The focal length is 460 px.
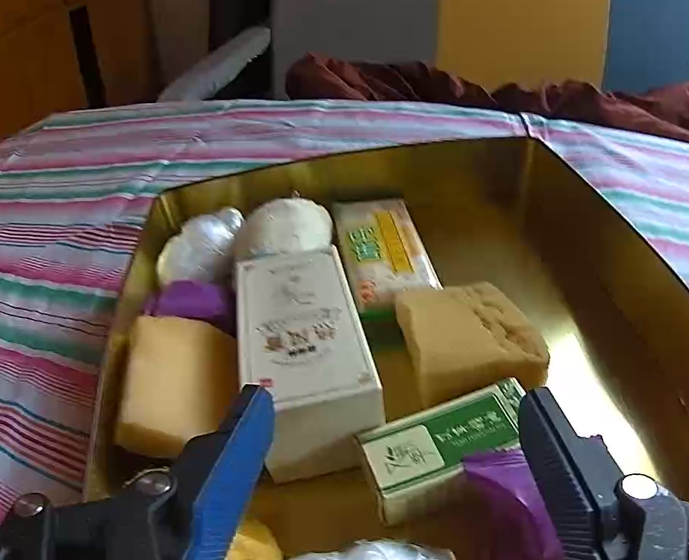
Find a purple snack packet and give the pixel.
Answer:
(506, 526)

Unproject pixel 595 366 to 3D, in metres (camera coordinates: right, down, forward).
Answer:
(0.133, 0.048, 0.216)

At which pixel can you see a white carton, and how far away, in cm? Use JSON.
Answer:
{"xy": [304, 354], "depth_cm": 17.3}

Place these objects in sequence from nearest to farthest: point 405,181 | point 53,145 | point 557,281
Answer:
point 557,281, point 405,181, point 53,145

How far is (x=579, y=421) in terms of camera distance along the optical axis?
7.71 inches

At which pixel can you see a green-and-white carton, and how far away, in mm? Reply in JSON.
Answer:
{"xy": [439, 443], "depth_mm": 158}

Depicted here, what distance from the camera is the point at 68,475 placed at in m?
0.19

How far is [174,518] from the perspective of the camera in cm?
7.2

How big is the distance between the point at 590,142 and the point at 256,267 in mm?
370

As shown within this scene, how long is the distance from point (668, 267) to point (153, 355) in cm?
24.9

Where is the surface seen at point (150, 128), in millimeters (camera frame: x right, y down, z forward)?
(-240, -180, 501)

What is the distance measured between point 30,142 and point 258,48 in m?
0.53

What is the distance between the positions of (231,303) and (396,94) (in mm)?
426

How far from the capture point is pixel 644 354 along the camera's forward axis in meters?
0.21

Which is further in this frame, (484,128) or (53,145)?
(53,145)

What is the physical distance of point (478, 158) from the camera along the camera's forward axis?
12.21 inches

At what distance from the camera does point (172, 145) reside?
457 mm

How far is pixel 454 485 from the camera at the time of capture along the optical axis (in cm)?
15.2

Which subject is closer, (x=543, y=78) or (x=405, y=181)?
(x=405, y=181)

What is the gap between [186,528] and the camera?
0.07m

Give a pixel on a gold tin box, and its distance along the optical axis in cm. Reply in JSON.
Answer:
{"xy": [681, 337], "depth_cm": 18.6}
